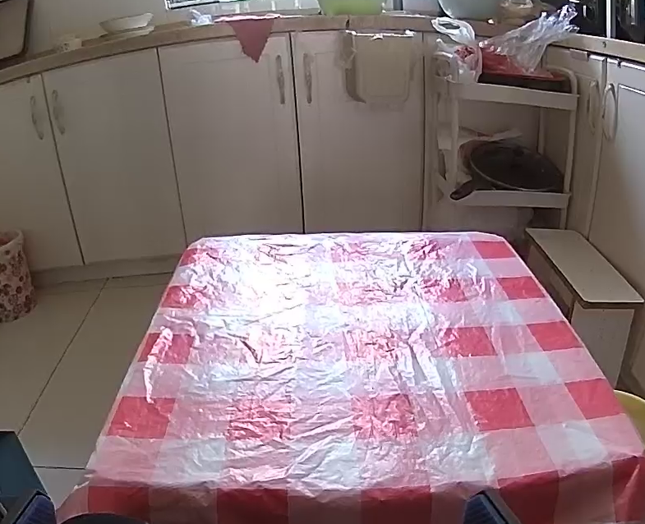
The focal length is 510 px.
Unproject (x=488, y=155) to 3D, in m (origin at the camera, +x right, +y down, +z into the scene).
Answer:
(0.471, -0.312, 1.366)

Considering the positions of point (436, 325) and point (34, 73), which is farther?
point (34, 73)

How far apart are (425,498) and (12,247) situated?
146.7 cm

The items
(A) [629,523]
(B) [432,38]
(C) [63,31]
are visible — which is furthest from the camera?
(C) [63,31]

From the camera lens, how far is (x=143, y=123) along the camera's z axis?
54.57 inches

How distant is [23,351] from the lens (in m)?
1.246

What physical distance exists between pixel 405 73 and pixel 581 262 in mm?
634

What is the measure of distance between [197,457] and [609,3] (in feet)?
5.016

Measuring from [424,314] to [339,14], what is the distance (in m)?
1.095

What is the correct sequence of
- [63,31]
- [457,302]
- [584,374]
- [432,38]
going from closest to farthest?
[584,374], [457,302], [432,38], [63,31]

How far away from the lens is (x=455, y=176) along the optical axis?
1.282 meters

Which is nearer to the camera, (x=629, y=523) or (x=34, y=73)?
(x=629, y=523)

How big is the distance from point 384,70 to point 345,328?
899 mm

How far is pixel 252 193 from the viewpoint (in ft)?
4.929

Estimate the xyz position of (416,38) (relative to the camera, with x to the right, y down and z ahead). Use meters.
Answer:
(0.257, -0.595, 1.233)

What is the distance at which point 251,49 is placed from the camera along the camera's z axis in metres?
1.305

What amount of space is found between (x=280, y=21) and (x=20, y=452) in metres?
1.258

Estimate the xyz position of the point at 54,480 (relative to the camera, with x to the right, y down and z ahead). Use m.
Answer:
(-0.535, 0.427, 0.842)

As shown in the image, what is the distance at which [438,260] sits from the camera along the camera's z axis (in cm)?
71.2

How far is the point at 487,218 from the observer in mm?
1348

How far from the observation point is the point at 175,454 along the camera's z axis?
381 mm

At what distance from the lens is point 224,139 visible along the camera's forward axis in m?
1.426

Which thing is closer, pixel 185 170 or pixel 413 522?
pixel 413 522
